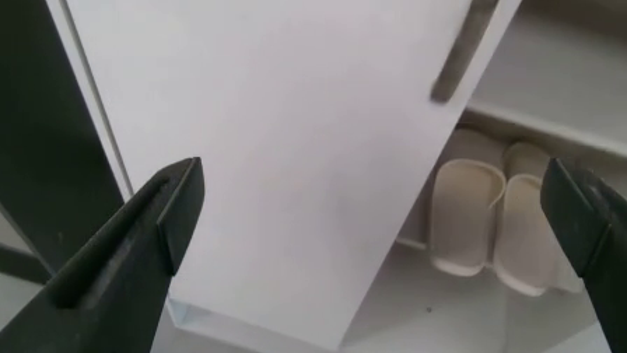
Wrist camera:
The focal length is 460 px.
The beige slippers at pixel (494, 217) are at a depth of 49 cm.
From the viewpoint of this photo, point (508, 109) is 35 cm away.
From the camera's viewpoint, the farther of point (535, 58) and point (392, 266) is point (392, 266).
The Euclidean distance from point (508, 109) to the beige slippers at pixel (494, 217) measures 17 cm.
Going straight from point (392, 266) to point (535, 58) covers 38 cm.
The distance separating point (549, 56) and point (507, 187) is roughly 16 cm.
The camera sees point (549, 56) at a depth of 40 cm.
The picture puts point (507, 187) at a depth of 50 cm.
